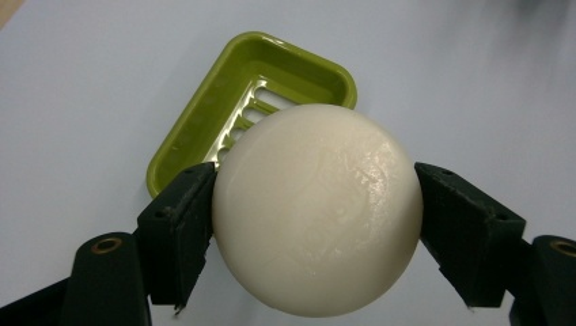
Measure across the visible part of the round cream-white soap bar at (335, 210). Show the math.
Actual span ≈ 6.0 cm
Opposite edges: (212, 210), (421, 210)
Span in pixels = 421 - 212 = 209 px
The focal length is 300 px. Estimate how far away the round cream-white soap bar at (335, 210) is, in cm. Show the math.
Distance from the camera = focal length * actual span / span in pixels = 300 * 6.0 / 209 = 8.6 cm
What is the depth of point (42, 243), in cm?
19.6
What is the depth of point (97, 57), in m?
0.24
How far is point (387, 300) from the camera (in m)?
0.19
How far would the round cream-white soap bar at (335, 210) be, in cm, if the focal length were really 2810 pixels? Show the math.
Distance from the camera = focal length * actual span / span in pixels = 2810 * 6.0 / 209 = 80.7 cm
